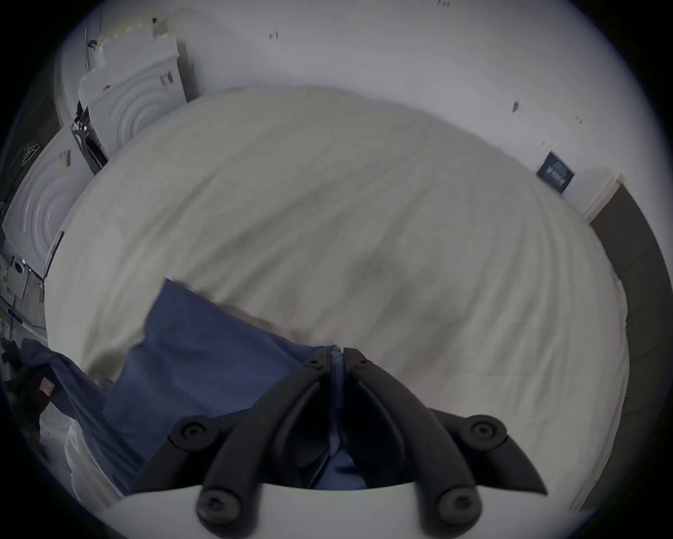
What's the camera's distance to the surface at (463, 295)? 16.7 cm
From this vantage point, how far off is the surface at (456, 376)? 13.4 cm
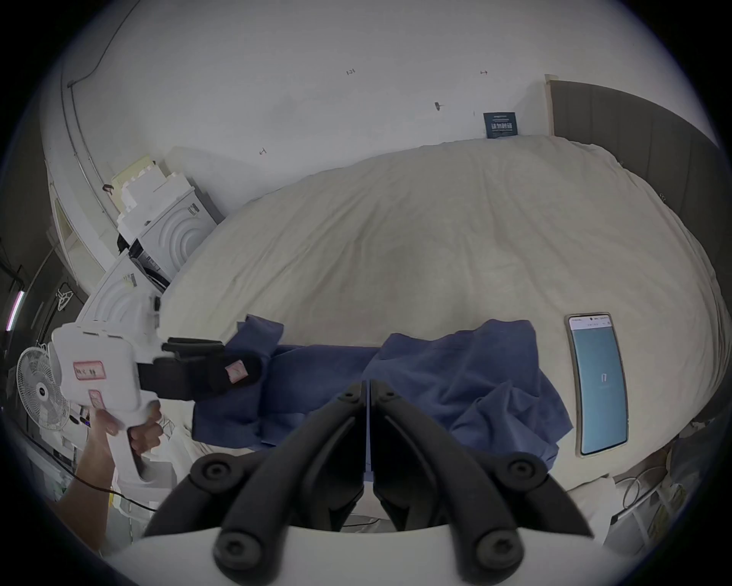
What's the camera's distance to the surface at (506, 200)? 35.2 cm
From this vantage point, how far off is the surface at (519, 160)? 45.0 cm
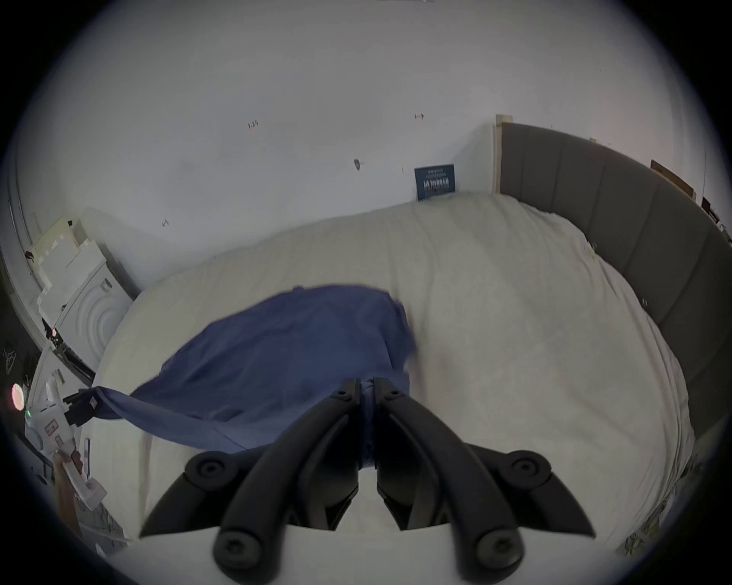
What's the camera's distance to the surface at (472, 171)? 77.4 cm
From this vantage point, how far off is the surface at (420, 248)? 52.3 cm
